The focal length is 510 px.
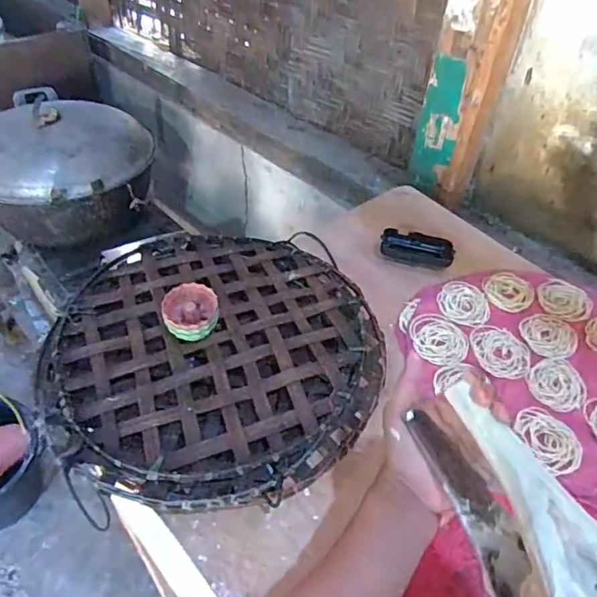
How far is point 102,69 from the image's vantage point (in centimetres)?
159.5

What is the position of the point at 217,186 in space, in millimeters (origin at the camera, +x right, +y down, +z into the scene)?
(-229, -319, 1442)

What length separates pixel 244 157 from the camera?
4.353 feet

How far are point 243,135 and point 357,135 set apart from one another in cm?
30.5

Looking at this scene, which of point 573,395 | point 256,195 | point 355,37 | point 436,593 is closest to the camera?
point 436,593

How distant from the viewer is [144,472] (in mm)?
494

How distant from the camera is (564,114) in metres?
0.803

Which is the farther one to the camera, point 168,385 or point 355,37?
point 355,37

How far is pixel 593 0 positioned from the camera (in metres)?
0.700

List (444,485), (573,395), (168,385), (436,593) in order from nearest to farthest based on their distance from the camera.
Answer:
(444,485)
(436,593)
(168,385)
(573,395)

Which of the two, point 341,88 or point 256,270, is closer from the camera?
point 256,270

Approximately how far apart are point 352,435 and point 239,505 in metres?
0.139

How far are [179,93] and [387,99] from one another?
663 mm

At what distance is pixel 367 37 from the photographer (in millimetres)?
1043

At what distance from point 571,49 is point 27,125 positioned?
3.587ft

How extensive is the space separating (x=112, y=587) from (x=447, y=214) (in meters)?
1.230

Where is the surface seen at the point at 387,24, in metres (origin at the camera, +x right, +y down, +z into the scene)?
(0.174, -0.533, 0.986)

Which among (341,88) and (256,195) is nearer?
(341,88)

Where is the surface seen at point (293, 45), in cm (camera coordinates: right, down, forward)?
(-1.2, -60.4, 121.2)

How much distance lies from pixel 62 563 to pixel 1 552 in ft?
0.541

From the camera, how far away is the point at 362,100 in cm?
112.3

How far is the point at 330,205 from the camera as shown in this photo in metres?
1.170

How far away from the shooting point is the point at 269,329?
0.618 meters
